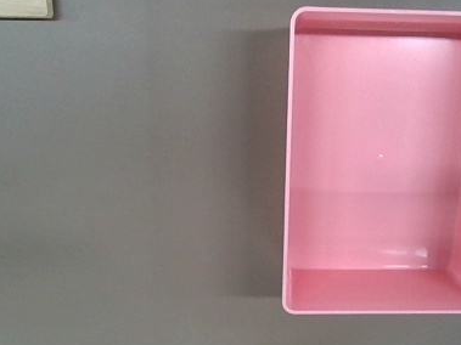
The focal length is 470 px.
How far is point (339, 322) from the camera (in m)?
0.647
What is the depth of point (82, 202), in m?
0.585
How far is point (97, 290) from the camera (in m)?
0.621
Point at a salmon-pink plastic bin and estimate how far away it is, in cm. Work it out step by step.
Pixel: (409, 97)
Edge pixels: (406, 311), (415, 11)
Span in the image = √((415 - 406)² + (311 - 11)²) = 300 px
Actual span ≈ 32.3 cm
Distance = focal length × actual span / span in the image = 470 × 32.3 / 300 = 50.6 cm
